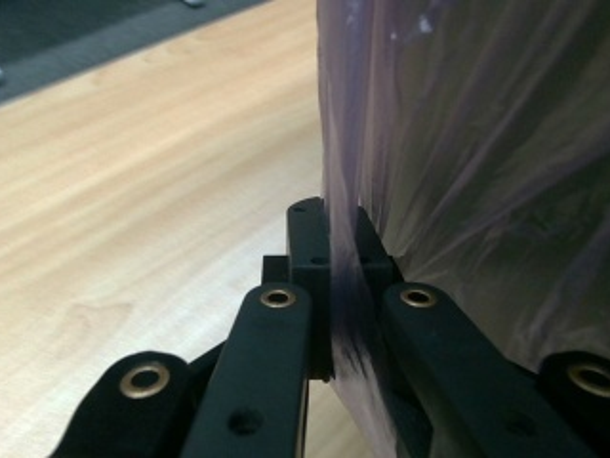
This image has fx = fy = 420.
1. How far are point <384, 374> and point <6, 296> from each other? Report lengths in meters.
Looks like 0.197 meters.
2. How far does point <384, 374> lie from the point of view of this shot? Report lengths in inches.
Estimated at 3.0 inches.
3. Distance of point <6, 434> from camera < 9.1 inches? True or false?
true
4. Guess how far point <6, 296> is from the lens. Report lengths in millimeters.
About 193 millimeters.
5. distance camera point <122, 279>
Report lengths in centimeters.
Somewhere near 20.4 centimeters.
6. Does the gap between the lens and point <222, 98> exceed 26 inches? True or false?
false
